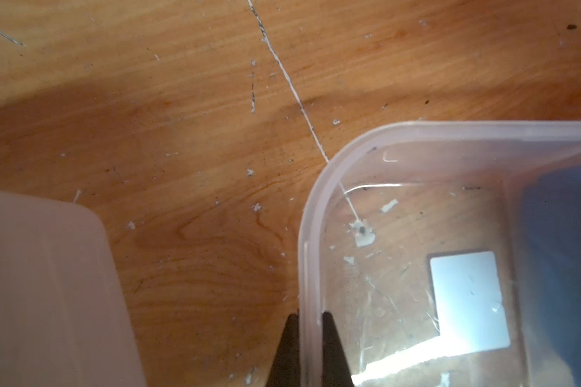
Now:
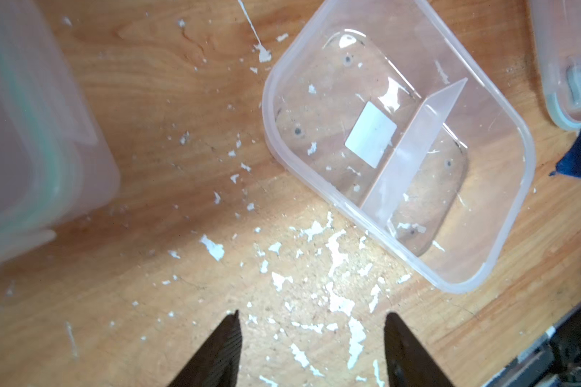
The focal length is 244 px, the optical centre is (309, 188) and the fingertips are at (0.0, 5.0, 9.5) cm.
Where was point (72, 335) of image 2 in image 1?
out of view
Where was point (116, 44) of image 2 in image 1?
[179, 247]
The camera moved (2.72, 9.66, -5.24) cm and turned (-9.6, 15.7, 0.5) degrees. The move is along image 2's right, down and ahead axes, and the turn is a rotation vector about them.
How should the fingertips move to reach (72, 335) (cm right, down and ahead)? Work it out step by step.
Same point in image 1: out of view, so can't triangulate
Depth ≈ 14.8 cm
Right of the camera ≈ -14.4 cm
Down from the camera ≈ 8.4 cm
From the fingertips = (right, down, depth) − fingertips = (-14.4, 8.4, 14.8) − (0.0, 5.0, 9.5) = (-14.4, 3.4, 5.3) cm
Between the fingers? no
